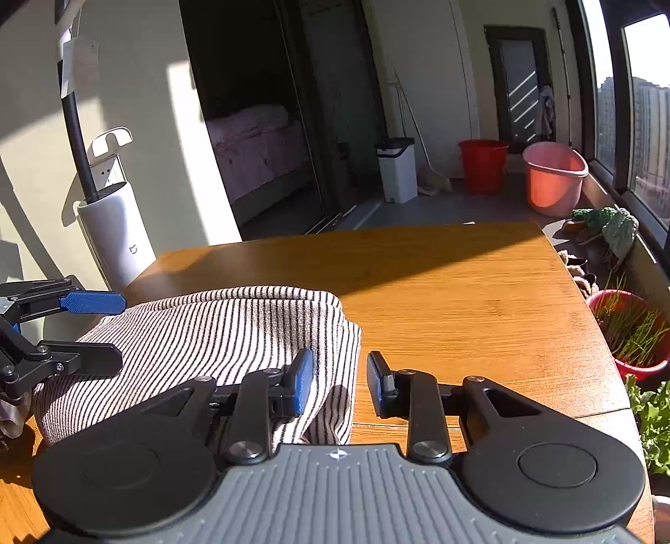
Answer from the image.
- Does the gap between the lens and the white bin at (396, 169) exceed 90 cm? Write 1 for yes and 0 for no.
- 1
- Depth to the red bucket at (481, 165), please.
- Roughly 167 cm
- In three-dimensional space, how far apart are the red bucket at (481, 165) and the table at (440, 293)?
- Roughly 178 cm
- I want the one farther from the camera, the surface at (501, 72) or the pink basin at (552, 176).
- The surface at (501, 72)
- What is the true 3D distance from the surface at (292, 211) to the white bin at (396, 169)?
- Roughly 69 cm
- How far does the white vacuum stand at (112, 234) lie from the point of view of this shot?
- Roughly 40 cm
